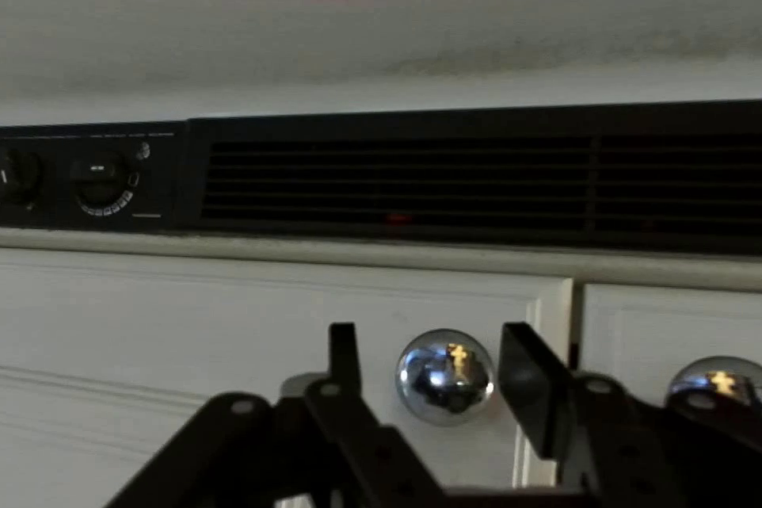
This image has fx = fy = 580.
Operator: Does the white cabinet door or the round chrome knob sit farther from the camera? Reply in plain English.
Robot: The white cabinet door is the more distant one.
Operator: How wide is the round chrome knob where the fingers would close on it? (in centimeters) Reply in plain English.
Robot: 3.2 cm, roughly.
